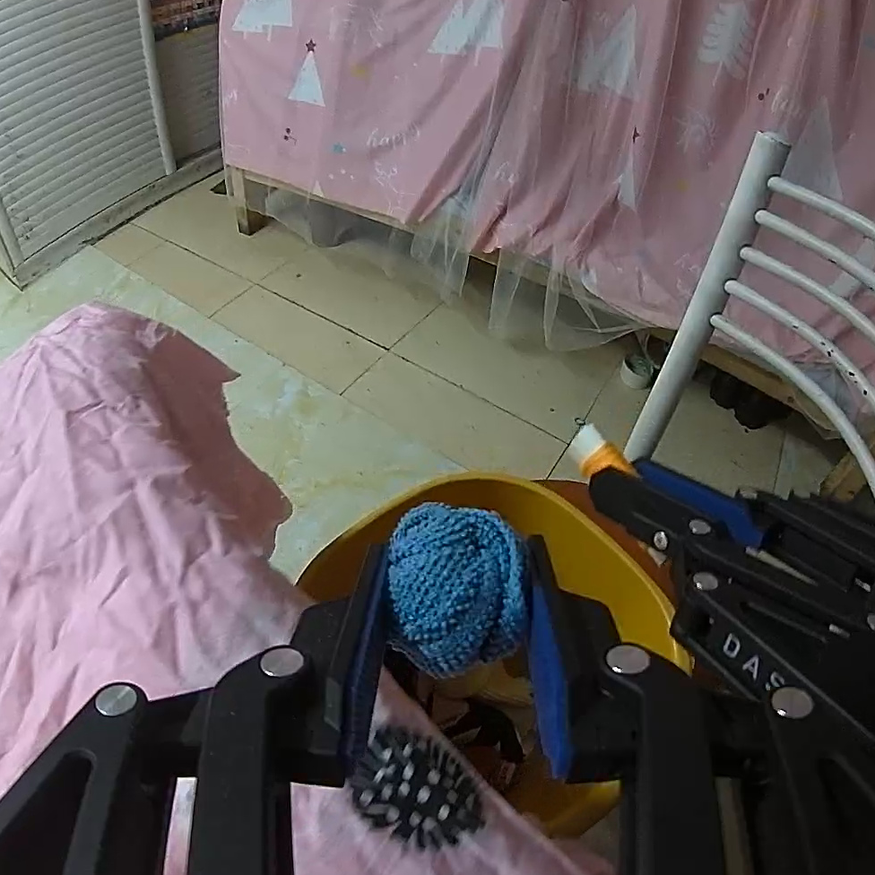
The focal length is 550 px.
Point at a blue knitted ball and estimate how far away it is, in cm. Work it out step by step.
Position in the image: (457, 585)
Opposite edges: (388, 592), (525, 588)
Apparent size = √((525 − 388)² + (592 − 588)²) = 137 px
True size ≈ 2.7 cm
Distance = focal length × true size / apparent size = 550 × 2.7 / 137 = 10.8 cm
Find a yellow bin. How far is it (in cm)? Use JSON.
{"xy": [595, 538], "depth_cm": 34.5}
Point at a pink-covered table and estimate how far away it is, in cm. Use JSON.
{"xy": [30, 512], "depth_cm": 18.9}
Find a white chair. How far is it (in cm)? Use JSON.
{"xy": [720, 275], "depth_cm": 43.7}
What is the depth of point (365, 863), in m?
0.123
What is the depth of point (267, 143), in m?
1.362
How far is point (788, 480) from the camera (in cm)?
121.2
